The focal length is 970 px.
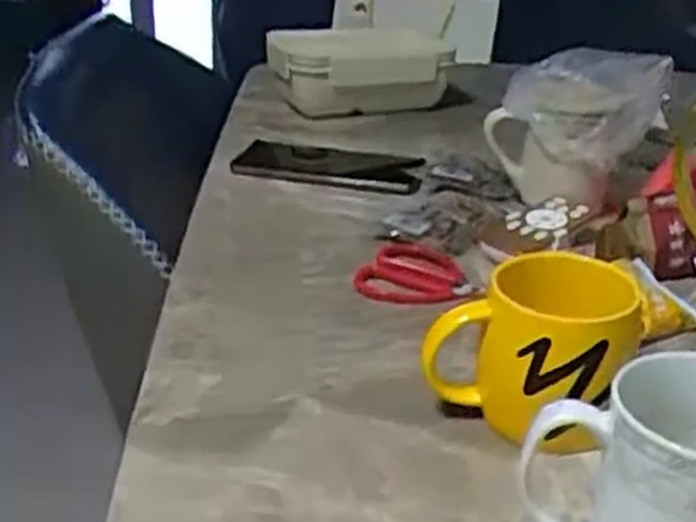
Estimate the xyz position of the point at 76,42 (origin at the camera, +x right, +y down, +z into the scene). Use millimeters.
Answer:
(-232, -188, 853)

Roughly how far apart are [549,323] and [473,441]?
0.081 meters

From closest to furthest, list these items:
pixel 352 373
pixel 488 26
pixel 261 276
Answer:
pixel 352 373
pixel 261 276
pixel 488 26

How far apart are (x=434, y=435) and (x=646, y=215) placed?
0.276 metres

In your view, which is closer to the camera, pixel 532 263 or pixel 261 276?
pixel 532 263

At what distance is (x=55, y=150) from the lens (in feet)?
2.249

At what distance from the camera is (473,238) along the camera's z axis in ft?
2.382

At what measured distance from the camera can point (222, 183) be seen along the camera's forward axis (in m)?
0.787

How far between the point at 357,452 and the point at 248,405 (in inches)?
2.81

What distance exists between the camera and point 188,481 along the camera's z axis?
48.5cm

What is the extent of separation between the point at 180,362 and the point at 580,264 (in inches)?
9.15

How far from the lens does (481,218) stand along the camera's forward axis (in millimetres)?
746

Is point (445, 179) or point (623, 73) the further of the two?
point (445, 179)

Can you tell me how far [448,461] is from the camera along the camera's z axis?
0.501m

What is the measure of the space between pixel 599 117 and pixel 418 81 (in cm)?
23.8

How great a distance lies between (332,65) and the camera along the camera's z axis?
93.0 cm

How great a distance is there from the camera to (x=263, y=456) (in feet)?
1.644

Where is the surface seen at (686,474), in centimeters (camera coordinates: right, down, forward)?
(12.5, 7.9, 34.8)

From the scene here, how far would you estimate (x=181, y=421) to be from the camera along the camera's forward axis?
0.531 metres

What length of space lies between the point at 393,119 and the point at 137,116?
9.84 inches

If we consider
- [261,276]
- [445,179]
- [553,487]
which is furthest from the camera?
[445,179]

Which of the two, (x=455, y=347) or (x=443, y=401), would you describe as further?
(x=455, y=347)

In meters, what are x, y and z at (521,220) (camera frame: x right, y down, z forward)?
(0.131, -0.031, 0.723)
